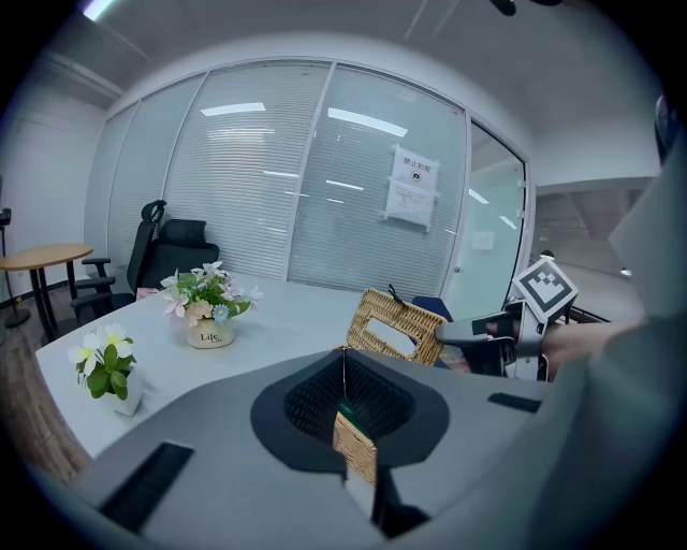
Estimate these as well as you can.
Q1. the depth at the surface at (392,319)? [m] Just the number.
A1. 0.271

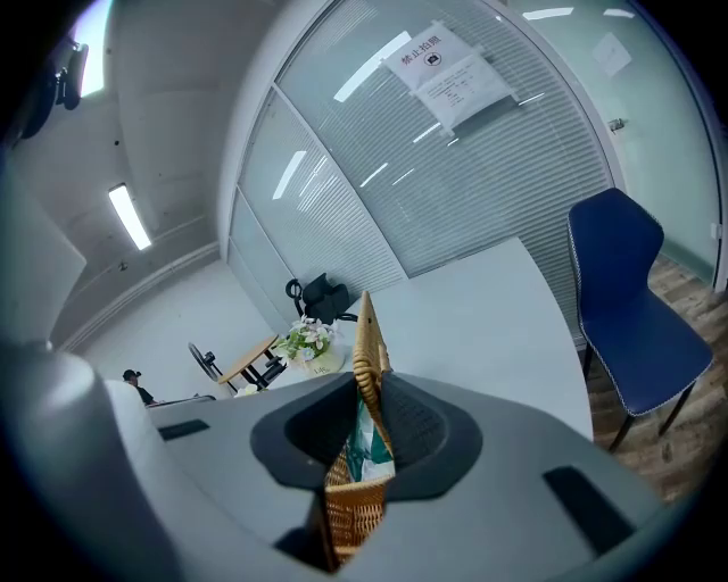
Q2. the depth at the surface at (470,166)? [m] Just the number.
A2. 0.541

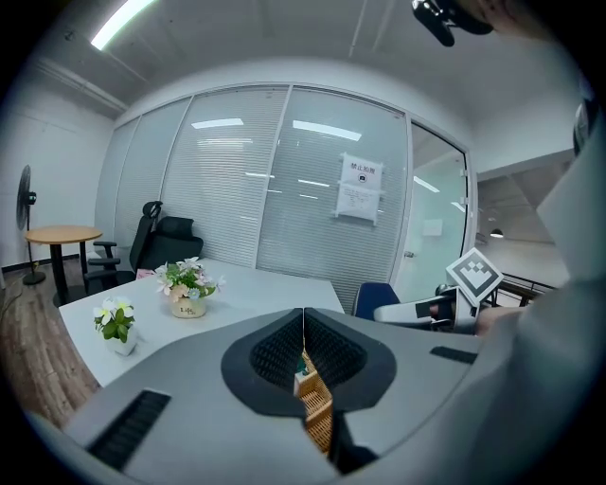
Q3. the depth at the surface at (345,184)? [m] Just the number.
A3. 1.000

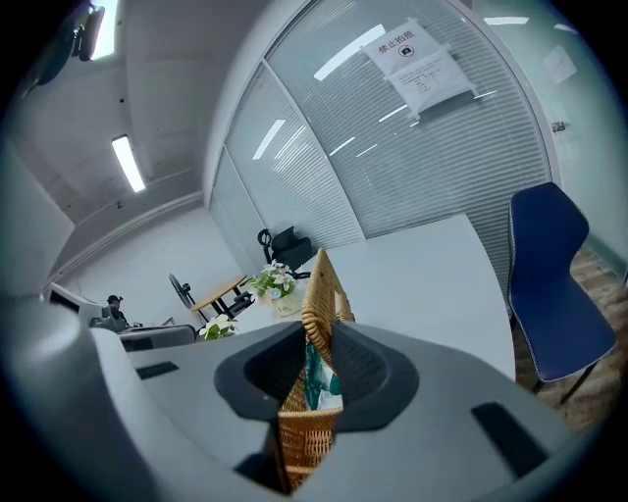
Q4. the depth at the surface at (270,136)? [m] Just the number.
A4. 1.012

